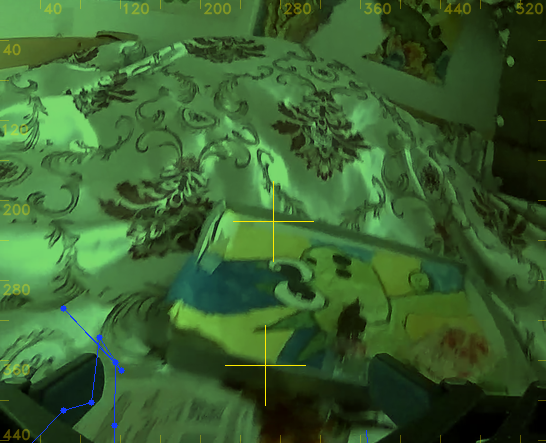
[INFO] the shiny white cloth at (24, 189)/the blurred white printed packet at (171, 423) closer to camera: The blurred white printed packet
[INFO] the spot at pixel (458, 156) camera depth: 0.929 m
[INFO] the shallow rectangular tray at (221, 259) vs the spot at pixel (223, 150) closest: The shallow rectangular tray at (221, 259)
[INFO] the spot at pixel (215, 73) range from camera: 0.691 m
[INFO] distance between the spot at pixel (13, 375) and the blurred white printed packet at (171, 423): 0.120 m
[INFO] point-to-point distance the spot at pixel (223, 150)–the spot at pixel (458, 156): 0.646 m
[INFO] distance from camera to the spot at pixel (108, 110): 0.571 m
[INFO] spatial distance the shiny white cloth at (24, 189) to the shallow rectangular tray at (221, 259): 0.231 m
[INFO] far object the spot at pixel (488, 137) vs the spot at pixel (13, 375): The spot at pixel (488, 137)
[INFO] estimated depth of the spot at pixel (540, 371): 0.366 m
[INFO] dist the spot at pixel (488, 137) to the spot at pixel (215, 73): 0.710 m
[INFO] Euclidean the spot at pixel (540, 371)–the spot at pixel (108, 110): 0.677 m
